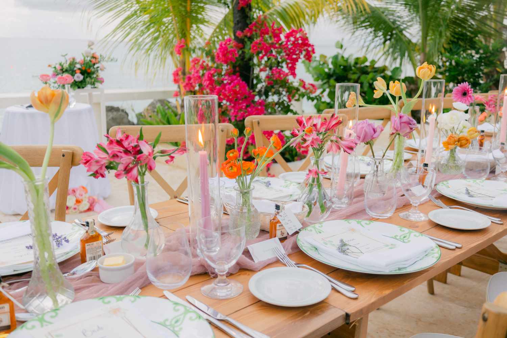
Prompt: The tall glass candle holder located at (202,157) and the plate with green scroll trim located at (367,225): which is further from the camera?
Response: the plate with green scroll trim

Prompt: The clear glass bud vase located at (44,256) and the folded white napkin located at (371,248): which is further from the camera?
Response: the folded white napkin

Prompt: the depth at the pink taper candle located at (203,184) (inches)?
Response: 55.6 inches

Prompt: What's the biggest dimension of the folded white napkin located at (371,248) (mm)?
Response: 263 millimeters

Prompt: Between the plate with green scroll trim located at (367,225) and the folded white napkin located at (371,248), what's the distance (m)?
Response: 0.135 meters

